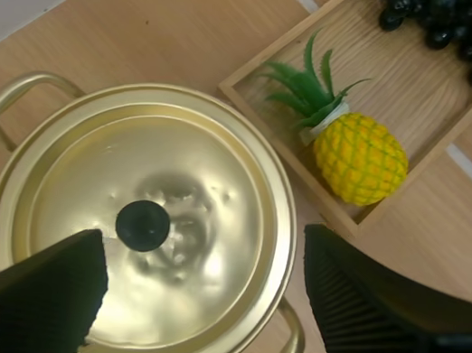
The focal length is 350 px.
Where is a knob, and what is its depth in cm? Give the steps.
Position in the image: (142, 225)
Endpoints: (115, 226), (170, 226)
Apparent span = 170 - 115 = 55 px
Physical span ≈ 2.9 cm
Distance from the camera = focal length * physical span / apparent span = 350 * 2.9 / 55 = 18.5 cm
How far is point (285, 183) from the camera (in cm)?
21.3
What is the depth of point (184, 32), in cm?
30.5
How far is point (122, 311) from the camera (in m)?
0.190
